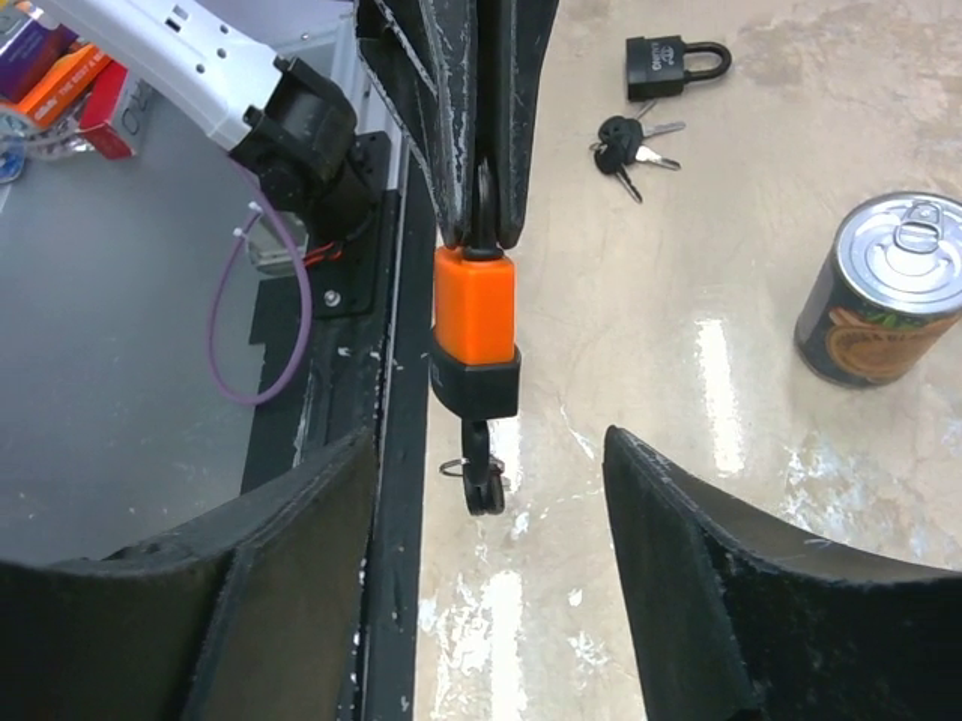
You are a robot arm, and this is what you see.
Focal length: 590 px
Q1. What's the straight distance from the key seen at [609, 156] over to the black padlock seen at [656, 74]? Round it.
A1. 8 cm

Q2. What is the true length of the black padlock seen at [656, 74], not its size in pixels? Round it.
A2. 9 cm

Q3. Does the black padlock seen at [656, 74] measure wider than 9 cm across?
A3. no

